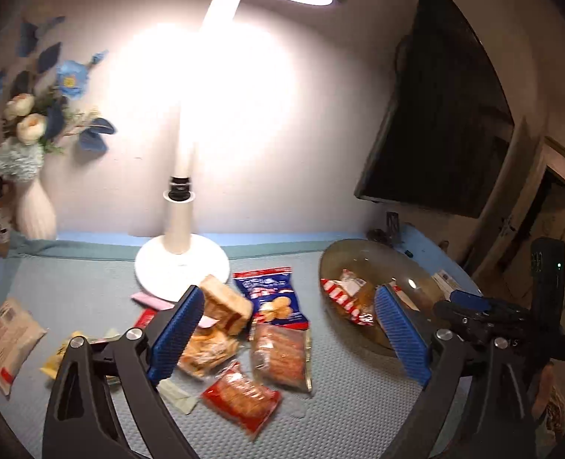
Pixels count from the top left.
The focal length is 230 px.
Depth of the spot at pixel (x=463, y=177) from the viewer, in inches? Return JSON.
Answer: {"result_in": 20.6}
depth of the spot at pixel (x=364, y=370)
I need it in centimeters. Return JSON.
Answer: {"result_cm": 27.4}
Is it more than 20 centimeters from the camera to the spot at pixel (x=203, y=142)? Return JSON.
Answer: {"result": true}
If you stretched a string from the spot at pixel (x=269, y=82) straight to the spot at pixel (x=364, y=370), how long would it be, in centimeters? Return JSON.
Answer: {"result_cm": 47.8}
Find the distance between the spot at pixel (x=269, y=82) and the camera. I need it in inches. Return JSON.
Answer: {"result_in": 13.0}
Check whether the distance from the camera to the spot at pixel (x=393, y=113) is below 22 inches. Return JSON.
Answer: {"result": true}
